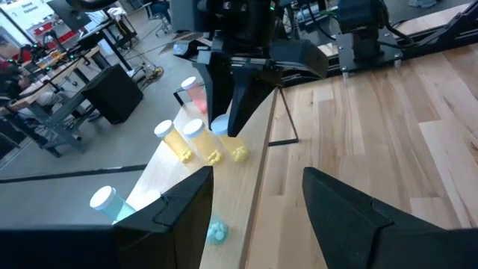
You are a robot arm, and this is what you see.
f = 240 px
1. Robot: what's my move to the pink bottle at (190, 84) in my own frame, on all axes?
9.3 centimetres left, then 0.0 centimetres up, then 30.0 centimetres forward
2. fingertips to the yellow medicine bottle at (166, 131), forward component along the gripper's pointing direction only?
20.0 centimetres
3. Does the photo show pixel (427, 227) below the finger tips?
yes
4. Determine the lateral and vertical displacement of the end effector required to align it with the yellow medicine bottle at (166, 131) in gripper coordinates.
10.6 centimetres left, then 4.6 centimetres down
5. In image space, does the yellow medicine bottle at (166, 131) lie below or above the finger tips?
above
